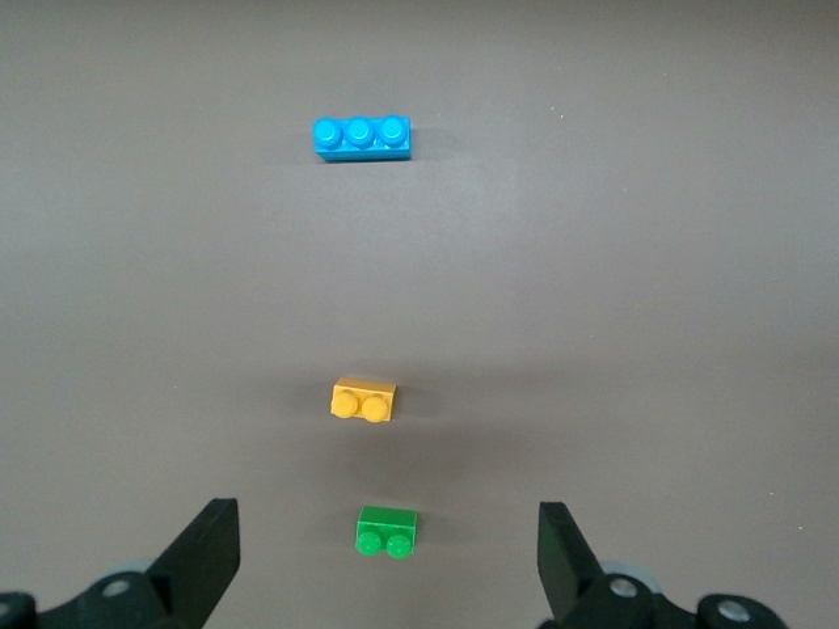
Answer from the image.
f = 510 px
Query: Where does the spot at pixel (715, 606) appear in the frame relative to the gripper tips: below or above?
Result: below
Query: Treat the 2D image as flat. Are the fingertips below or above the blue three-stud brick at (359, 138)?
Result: below
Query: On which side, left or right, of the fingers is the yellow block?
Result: left
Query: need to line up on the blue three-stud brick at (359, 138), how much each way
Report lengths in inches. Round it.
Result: left: 2, up: 8
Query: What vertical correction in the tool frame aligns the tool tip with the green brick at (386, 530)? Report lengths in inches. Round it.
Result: down: 8
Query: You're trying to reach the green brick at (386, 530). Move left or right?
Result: left
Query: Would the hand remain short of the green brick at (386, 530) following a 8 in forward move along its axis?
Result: yes
